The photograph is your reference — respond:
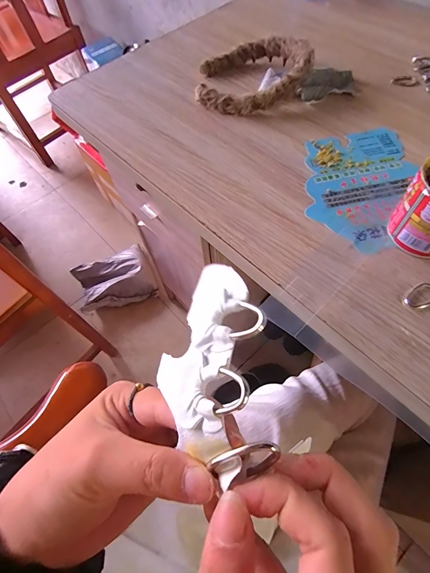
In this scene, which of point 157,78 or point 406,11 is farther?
point 406,11

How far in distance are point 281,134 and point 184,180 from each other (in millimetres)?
140

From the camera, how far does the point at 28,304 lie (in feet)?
2.091

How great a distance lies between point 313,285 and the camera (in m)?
0.288

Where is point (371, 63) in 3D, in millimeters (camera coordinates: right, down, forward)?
(241, -343, 478)

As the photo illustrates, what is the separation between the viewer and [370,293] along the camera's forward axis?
283 millimetres

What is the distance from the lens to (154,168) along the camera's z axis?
37.3 cm

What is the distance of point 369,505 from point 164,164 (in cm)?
36.5

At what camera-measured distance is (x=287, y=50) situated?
0.440 metres

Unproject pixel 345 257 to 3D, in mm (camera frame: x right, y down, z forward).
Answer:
(127, -28, 303)

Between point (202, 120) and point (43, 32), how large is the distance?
5.390ft

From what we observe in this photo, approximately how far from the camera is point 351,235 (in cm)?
31.6

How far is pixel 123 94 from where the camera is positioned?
45.2 centimetres

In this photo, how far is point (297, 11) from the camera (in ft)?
1.899

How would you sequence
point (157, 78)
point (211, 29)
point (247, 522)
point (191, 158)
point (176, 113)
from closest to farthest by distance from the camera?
point (247, 522) → point (191, 158) → point (176, 113) → point (157, 78) → point (211, 29)

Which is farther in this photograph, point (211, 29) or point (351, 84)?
point (211, 29)

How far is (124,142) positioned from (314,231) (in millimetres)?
267

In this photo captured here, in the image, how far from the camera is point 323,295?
0.281 m

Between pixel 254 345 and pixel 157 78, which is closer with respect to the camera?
pixel 157 78

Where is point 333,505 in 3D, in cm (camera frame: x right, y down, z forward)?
(4.5, 8.4, 11.9)

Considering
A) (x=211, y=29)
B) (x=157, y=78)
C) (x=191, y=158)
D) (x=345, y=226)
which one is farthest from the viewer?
(x=211, y=29)

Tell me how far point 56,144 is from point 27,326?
4.000 ft

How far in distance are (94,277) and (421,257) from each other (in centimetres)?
100.3
